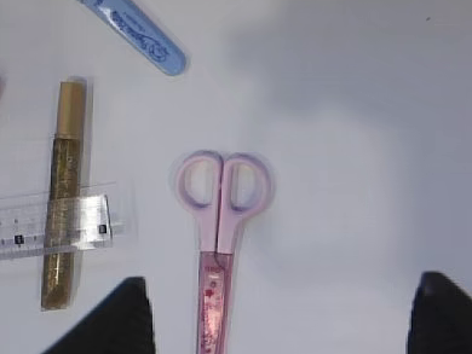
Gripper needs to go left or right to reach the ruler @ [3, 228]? The ruler @ [3, 228] lies to the gripper's left.
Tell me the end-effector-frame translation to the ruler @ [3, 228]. Shift 0.154 m to the left, 0.102 m down and 0.203 m forward.
